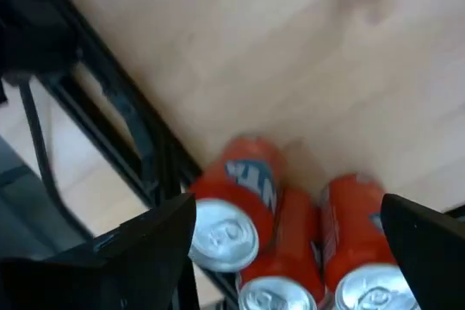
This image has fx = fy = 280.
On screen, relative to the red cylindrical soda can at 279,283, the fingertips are higher.
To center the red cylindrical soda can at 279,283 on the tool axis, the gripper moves 0.007 meters to the right and 0.092 meters down.
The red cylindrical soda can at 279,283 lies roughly 0.107 meters from the fingertips.
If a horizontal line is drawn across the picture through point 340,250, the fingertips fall above it.
